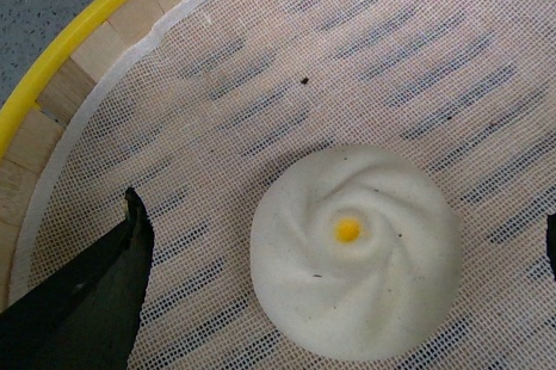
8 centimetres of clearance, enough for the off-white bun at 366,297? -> yes
